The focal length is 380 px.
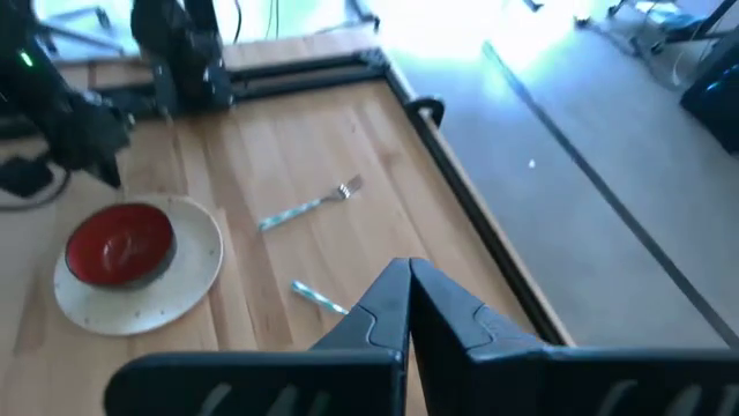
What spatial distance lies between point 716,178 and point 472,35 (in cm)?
165.4

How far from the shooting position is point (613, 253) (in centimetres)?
169.1

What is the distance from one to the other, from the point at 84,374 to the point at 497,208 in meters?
1.60

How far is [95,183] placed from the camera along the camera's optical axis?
22.33 inches

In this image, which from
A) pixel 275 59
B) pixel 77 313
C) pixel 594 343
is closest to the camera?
pixel 77 313

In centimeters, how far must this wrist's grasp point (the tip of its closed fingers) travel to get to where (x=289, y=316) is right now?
42.8

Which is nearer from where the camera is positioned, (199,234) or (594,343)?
(199,234)

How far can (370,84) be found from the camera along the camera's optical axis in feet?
2.55

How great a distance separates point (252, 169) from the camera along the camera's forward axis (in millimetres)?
621

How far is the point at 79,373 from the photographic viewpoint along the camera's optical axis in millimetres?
429

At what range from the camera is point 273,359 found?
0.117 feet

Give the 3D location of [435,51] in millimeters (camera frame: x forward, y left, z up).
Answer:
(2369, -371, 988)

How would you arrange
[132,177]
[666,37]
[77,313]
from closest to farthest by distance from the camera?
[77,313]
[132,177]
[666,37]

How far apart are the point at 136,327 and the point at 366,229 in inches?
12.97

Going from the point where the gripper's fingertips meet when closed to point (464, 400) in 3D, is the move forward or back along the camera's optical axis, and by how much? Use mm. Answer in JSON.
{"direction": "back", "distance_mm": 50}

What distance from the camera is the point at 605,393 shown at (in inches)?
1.41

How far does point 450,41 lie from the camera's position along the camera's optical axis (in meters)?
2.46

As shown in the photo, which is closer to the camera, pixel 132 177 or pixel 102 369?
pixel 102 369

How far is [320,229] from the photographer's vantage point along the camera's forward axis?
577 millimetres

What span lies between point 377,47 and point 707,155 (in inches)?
91.79

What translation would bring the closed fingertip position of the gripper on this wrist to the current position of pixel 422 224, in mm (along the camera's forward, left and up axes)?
(497, -62, -8)

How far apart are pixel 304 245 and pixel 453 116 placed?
168.0cm

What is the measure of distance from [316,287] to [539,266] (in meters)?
1.33

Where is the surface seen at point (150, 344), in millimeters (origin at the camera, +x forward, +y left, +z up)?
(456, 277, -167)

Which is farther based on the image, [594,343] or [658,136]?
[658,136]

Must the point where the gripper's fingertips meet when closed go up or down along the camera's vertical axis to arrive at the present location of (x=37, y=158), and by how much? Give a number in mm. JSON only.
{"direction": "up", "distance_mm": 76}

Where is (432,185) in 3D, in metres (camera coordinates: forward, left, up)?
(0.653, -0.096, 0.039)
